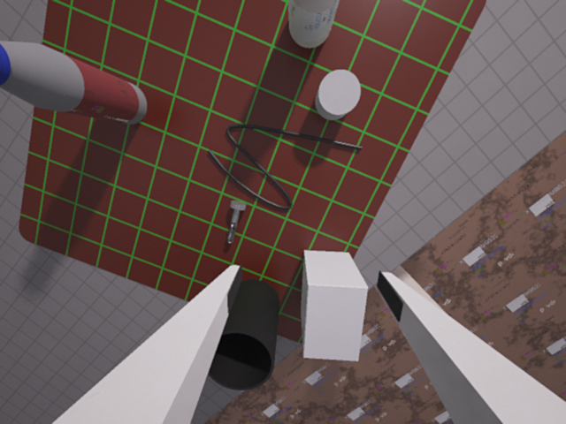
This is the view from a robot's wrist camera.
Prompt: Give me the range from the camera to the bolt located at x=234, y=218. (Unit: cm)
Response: 29.7 centimeters.

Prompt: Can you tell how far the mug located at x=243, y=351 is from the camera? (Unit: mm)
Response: 299 millimeters.

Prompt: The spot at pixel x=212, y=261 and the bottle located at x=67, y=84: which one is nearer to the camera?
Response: The bottle located at x=67, y=84.

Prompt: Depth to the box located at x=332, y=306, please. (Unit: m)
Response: 0.238 meters.

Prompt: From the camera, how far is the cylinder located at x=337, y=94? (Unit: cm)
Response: 23.6 centimeters.

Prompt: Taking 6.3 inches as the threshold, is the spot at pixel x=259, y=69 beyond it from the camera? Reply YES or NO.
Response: YES.

